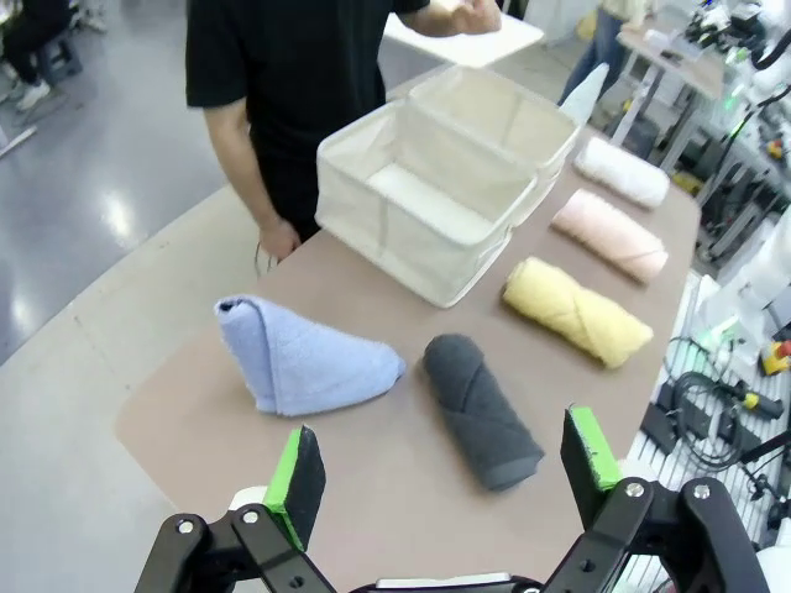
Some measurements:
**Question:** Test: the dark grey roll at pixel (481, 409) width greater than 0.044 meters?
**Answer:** yes

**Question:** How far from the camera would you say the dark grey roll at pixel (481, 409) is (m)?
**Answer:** Roughly 0.515 meters.

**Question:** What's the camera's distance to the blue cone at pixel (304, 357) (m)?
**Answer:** Somewhere near 0.464 meters.

